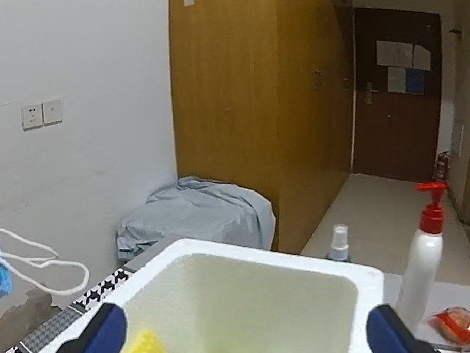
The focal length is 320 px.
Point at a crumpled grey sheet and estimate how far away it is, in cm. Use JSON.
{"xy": [193, 213], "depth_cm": 133.4}
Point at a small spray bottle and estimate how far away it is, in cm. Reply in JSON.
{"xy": [338, 244], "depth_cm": 36.7}
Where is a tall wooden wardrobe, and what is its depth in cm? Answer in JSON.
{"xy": [245, 62], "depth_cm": 129.9}
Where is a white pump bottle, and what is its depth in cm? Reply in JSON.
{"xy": [423, 259], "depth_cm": 29.3}
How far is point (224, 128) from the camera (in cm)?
147.1
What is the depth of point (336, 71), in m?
2.36
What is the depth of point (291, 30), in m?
1.32
